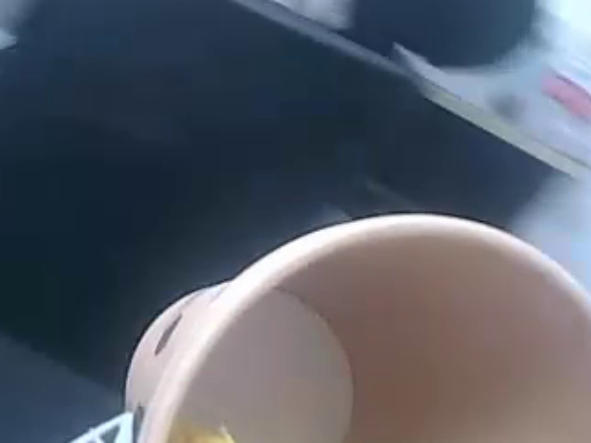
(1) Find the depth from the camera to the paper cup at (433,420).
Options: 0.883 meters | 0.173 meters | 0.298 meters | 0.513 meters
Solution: 0.173 meters
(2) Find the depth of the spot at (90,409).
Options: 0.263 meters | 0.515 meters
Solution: 0.515 meters
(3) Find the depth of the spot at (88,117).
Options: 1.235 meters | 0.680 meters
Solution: 0.680 meters
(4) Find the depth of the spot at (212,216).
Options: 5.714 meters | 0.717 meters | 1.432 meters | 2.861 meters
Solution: 0.717 meters
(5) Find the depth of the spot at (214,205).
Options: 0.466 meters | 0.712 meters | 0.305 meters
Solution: 0.712 meters
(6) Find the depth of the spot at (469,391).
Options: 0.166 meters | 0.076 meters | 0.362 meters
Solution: 0.166 meters
